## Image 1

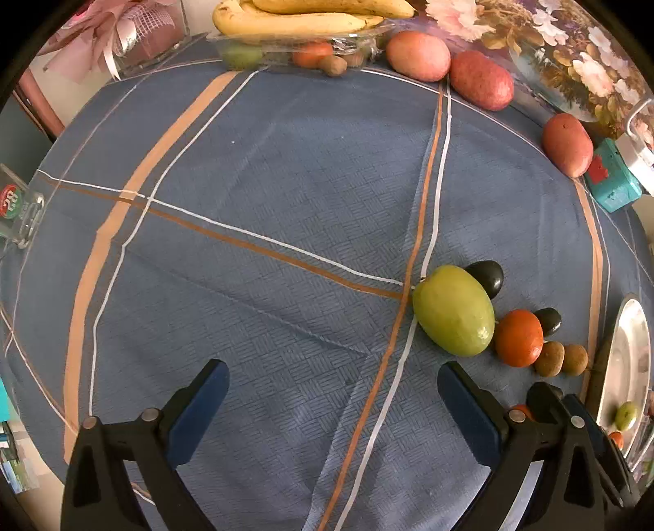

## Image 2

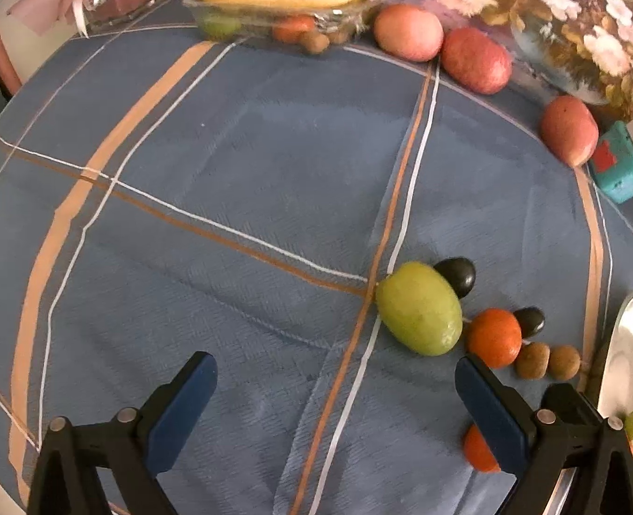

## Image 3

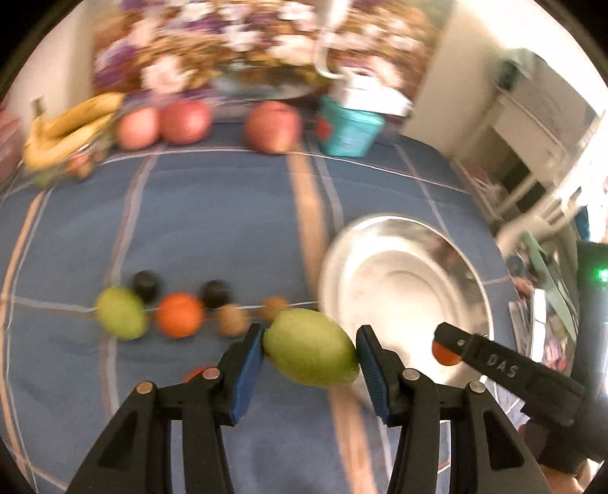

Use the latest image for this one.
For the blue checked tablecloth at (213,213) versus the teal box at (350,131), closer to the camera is the blue checked tablecloth.
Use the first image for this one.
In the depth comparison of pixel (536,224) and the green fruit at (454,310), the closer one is the green fruit at (454,310).
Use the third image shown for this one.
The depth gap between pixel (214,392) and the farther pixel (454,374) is 5.4 inches.
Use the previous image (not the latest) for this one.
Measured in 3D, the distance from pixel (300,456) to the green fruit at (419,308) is 3.8 inches.
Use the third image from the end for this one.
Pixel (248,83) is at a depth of 6.9 inches.
